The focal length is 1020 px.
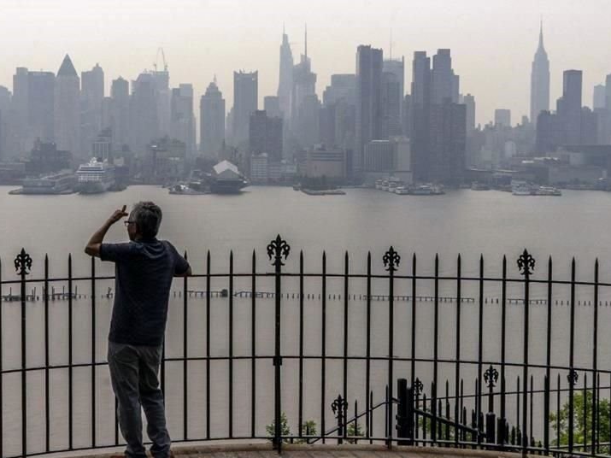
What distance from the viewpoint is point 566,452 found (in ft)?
19.4

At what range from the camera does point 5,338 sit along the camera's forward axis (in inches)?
1901

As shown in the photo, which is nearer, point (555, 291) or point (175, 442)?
point (175, 442)

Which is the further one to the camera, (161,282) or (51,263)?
(51,263)

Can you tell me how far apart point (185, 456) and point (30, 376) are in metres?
32.0

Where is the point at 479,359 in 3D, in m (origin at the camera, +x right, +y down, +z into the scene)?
(1.04, 0.78, 6.15)

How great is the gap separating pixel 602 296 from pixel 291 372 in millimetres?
35226

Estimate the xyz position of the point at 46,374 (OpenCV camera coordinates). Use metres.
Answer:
(-1.54, 0.87, 6.10)

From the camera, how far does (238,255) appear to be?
257ft

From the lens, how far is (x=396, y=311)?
59.4 meters

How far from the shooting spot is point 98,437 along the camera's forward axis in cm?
2813

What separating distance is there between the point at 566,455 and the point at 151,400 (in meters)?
2.68

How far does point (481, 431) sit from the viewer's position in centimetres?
687

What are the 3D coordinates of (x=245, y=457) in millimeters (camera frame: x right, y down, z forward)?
(-340, 1298, 5826)

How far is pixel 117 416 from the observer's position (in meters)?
5.54

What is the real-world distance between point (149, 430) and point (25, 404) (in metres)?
0.79

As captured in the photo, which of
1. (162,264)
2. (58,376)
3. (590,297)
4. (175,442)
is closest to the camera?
(162,264)

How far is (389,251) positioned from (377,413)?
2578cm

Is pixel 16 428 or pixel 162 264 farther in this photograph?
pixel 16 428

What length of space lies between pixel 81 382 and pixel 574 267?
3069 centimetres

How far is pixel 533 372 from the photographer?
117 feet

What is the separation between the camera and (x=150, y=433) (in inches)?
219

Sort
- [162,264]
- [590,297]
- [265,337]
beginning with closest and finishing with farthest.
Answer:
[162,264]
[265,337]
[590,297]
